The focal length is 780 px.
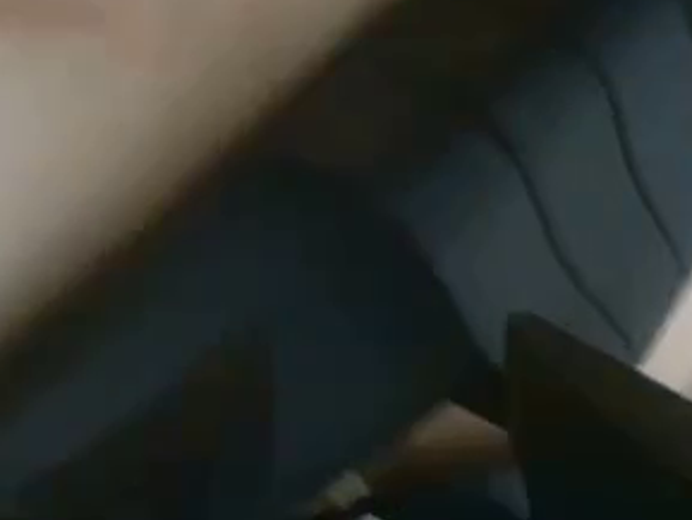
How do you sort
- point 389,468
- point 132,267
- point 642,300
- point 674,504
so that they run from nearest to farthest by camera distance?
point 674,504 → point 642,300 → point 132,267 → point 389,468

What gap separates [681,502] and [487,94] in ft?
0.307

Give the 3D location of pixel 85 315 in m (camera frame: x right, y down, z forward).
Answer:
(-0.063, 0.013, 0.187)

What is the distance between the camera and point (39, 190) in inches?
7.19

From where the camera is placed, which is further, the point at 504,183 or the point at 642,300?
the point at 642,300

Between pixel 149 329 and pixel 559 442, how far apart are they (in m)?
0.109

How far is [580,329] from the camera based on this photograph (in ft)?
0.531

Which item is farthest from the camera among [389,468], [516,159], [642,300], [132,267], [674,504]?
[389,468]

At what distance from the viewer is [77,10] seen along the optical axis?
16.7cm

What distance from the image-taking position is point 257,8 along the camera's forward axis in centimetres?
18.3

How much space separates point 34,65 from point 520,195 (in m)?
0.109

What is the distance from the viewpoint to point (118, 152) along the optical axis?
186mm

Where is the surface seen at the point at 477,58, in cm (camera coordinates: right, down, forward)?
(2.6, -4.0, 15.1)

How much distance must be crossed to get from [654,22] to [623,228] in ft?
0.136

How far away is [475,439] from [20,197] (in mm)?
180

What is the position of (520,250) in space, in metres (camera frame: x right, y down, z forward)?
(0.033, -0.002, 0.149)

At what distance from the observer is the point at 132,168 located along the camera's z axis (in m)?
0.189

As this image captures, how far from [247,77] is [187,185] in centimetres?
3.1

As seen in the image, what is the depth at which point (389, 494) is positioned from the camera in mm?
272

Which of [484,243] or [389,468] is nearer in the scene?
[484,243]

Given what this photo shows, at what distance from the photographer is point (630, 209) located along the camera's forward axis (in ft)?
0.523

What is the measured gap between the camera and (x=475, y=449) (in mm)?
288

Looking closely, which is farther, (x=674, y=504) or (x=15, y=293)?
(x=15, y=293)
